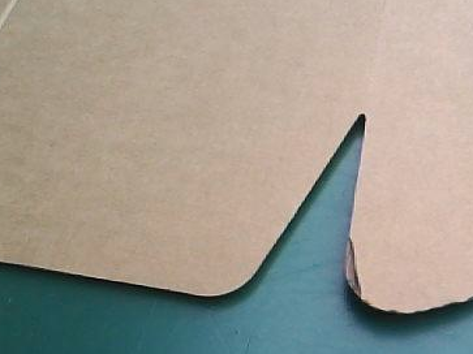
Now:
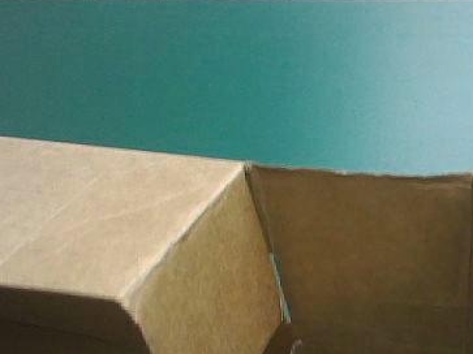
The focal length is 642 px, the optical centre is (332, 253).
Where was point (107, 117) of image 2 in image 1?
out of view
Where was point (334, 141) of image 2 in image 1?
out of view
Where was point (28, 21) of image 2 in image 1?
out of view
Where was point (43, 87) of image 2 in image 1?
out of view
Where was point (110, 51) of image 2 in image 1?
out of view
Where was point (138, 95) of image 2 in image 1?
out of view
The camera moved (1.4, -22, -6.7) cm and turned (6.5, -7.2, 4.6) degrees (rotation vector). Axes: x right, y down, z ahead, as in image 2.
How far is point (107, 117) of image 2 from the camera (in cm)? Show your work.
Same point in image 1: out of view, so can't triangulate
Estimated depth: about 60.0 cm
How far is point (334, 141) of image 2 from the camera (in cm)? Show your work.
Same point in image 1: out of view, so can't triangulate
Estimated depth: about 54.8 cm
